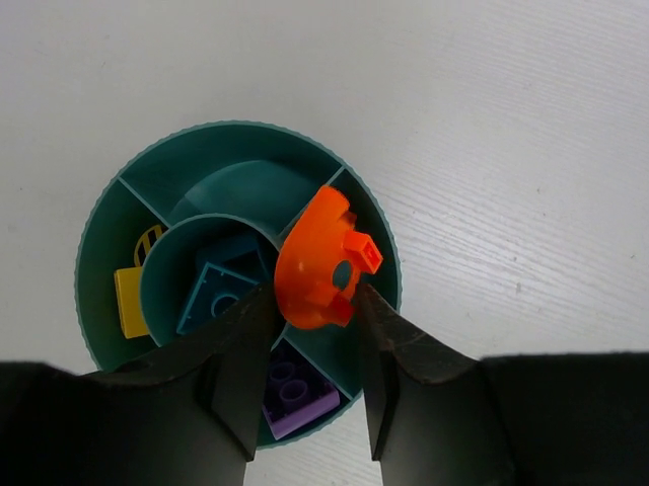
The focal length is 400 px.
What's the distance between the surface at (633, 311) and the surface at (387, 137), in cm? Just the number. -> 20.0
Which of the surface at (375, 405) and the surface at (425, 240) is at the greater distance from the camera? -> surface at (425, 240)
the camera and the surface at (378, 363) less than 3.8 centimetres apart? -> Nope
The surface at (387, 137) — depth, in cm? Just the number. -> 26.6
The surface at (550, 450) — depth, in cm? Just the number. -> 2.9
Work out how far the surface at (633, 311) is from the camera's viewpoint. Report lengths in cm. Just the number. -> 26.0
If you stretched a string from the surface at (394, 234) straight to the surface at (425, 240), how long would it be, in cm? Just the number. -> 2.1
